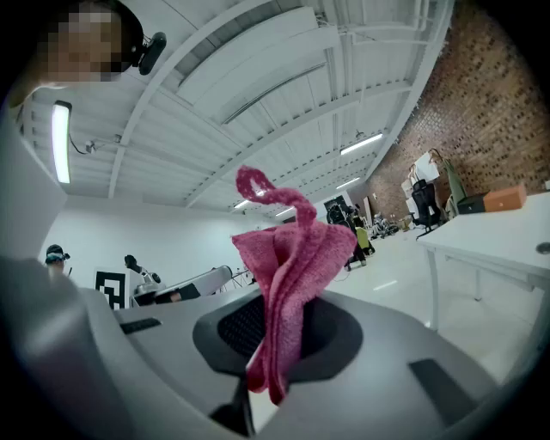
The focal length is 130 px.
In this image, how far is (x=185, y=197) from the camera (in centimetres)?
290.9

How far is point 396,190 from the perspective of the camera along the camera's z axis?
3.509 meters

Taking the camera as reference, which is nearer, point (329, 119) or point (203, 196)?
point (329, 119)

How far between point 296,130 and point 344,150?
1.379 metres

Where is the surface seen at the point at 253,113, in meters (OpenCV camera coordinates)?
(-0.367, -1.591, 1.605)

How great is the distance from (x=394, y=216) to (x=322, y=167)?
12.095ft

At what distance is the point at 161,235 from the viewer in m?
2.226

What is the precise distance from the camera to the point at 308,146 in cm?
282.3

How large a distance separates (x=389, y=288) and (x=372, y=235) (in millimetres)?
3460

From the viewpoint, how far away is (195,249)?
2.898m

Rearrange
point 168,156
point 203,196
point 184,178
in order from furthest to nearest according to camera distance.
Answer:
point 203,196 > point 184,178 > point 168,156

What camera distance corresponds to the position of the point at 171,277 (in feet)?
6.861

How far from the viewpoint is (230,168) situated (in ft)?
7.963

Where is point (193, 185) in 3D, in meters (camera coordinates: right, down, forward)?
(-1.971, -0.803, 2.644)

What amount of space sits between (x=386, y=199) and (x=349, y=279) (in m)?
4.532

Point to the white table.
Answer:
(491,236)

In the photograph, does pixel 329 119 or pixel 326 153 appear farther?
pixel 326 153

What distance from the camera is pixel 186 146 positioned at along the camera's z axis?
5.449 ft
